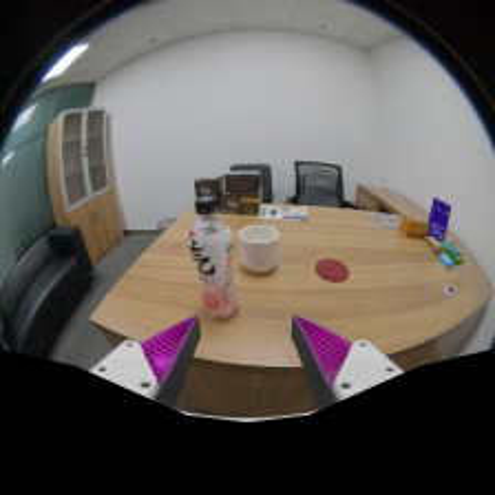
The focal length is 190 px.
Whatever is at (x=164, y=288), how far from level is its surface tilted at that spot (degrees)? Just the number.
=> 0
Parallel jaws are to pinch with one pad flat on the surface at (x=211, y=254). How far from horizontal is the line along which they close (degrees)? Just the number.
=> 4
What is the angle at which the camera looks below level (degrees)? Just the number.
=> 31
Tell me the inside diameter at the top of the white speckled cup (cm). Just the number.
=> 8
